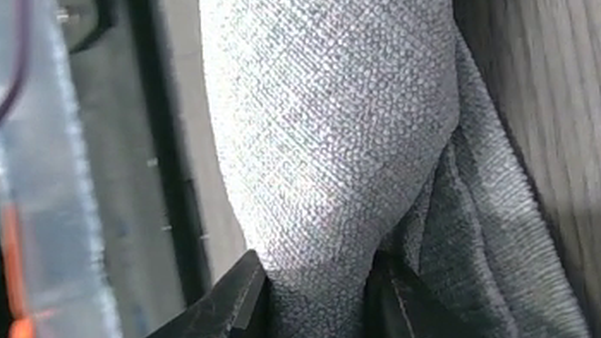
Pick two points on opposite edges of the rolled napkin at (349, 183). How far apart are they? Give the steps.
Actual span ≈ 5.4 cm
Endpoints: (229, 195), (521, 166)
Span in pixels = √((521 - 229)² + (195 - 166)²) = 293 px
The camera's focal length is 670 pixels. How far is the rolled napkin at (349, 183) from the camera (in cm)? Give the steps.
Distance from the camera = focal length · actual span / span in pixels = 670 · 5.4 / 293 = 12.3 cm
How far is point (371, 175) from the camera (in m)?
0.120
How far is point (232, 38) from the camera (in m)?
0.120
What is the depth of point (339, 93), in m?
0.116
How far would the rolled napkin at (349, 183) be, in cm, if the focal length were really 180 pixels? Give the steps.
Distance from the camera = focal length · actual span / span in pixels = 180 · 5.4 / 293 = 3.3 cm
